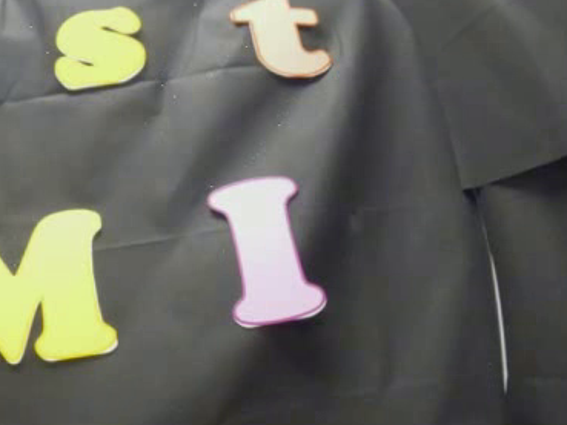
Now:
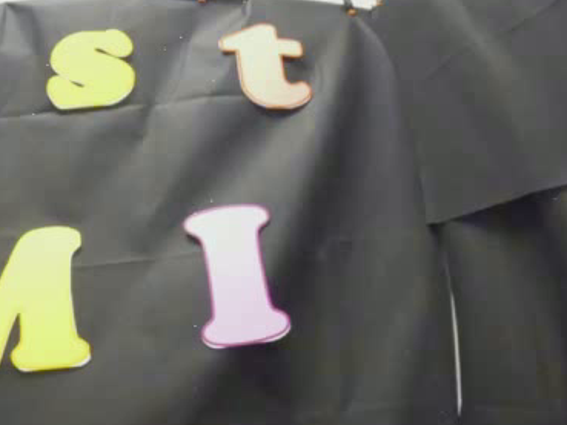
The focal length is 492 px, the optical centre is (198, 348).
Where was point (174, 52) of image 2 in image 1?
[184, 27]
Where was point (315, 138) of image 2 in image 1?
[339, 106]
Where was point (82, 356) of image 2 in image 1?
[108, 343]
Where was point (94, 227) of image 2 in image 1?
[113, 208]
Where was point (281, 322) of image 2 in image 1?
[317, 298]
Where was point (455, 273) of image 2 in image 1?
[495, 240]
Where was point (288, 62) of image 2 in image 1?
[303, 30]
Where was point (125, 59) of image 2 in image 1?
[133, 35]
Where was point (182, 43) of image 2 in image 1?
[191, 17]
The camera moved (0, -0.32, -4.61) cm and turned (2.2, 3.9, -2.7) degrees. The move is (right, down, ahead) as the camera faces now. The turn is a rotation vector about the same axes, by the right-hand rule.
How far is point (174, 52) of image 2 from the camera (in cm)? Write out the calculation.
Same point in image 1: (184, 27)
Lens distortion: too large to triangulate
Depth ~ 96.0 cm
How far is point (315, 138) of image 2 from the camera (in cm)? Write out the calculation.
Same point in image 1: (339, 106)
Lens distortion: too large to triangulate
Depth ~ 94.4 cm
